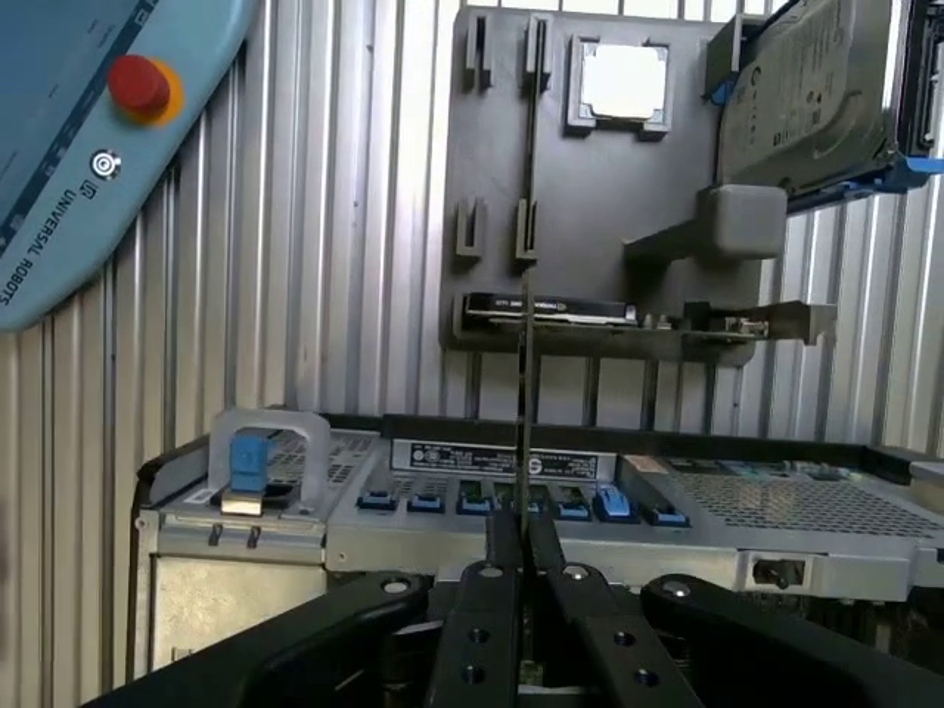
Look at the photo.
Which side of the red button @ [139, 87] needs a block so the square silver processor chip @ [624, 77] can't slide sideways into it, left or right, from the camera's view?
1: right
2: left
1

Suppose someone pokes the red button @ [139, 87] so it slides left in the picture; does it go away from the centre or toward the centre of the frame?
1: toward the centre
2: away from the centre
2

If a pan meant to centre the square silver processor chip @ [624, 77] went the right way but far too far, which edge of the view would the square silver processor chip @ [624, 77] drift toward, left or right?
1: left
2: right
1

